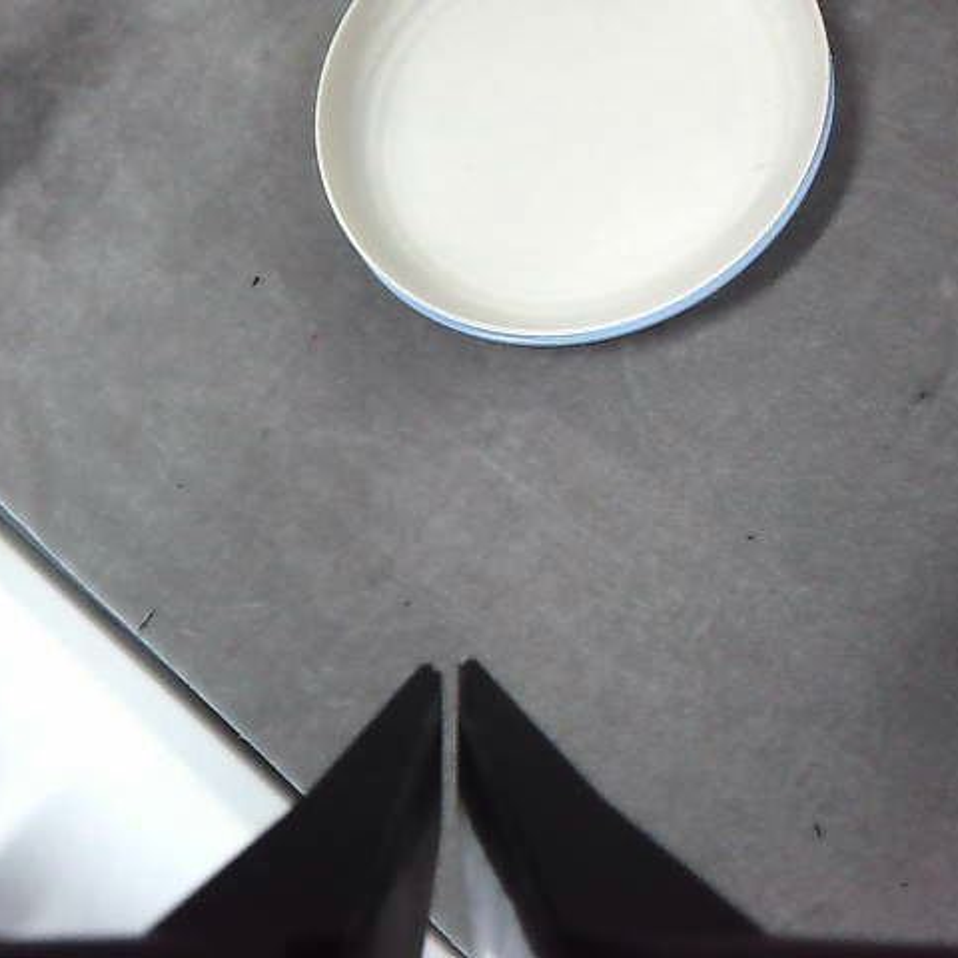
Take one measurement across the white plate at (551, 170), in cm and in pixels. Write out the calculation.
True size ≈ 19.5 cm
Edges: (322, 172), (815, 172)
Size in pixels = 815 - 322 = 493 px
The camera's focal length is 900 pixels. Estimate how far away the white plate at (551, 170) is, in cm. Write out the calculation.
Depth = focal length * true size / size in pixels = 900 * 19.5 / 493 = 35.6 cm
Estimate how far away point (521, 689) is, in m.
0.330
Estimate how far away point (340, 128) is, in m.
0.395
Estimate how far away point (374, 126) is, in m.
0.400
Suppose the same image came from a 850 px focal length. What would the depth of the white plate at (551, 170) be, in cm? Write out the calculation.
Depth = focal length * true size / size in pixels = 850 * 19.5 / 493 = 33.6 cm
